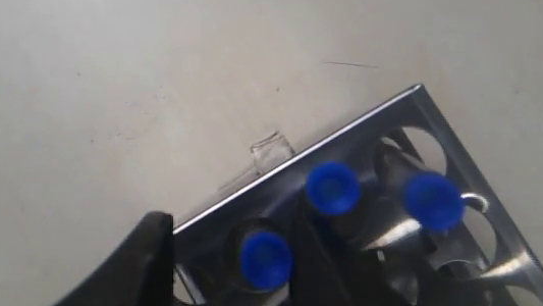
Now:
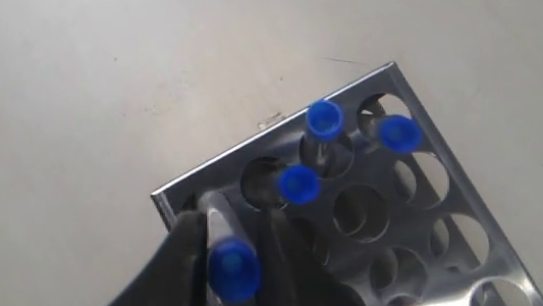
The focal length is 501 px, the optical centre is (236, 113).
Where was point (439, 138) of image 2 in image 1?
[482, 181]
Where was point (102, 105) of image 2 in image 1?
[65, 129]
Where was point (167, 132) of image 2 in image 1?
[143, 159]
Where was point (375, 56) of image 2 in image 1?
[387, 58]
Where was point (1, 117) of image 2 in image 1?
out of view
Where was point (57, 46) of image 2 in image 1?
[9, 60]
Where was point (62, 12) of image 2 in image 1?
[13, 19]
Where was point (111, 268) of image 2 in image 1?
out of view
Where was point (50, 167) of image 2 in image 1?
[6, 207]
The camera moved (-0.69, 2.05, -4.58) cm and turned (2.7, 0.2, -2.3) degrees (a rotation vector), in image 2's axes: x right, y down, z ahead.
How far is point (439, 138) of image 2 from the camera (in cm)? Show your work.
Match in image 1: (482, 181)
Lens distortion: small
Without the rotation = (482, 181) rotated by (-2.7, -0.2, 2.3) degrees = (478, 215)
Parallax in y = 215 - 138 = 77 px
Pixels from centre = 215 - 113 = 102 px
Depth = (focal length · move down - pixels from centre · move ahead) / parallax = (501 · 2.05 - 102 · (-4.58)) / 77 = (1027.05 - (-467.16)) / 77 = 1494.21 / 77 = 19.4 cm
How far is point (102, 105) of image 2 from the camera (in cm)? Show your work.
Match in image 1: (65, 129)
Lens distortion: small
Without the rotation = (65, 129) rotated by (-2.7, -0.2, 2.3) degrees = (62, 146)
Parallax in y = 146 - 105 = 41 px
Pixels from centre = 146 - 113 = 33 px
Depth = (focal length · move down - pixels from centre · move ahead) / parallax = (501 · 2.05 - 33 · (-4.58)) / 41 = (1027.05 - (-151.14)) / 41 = 1178.19 / 41 = 28.7 cm
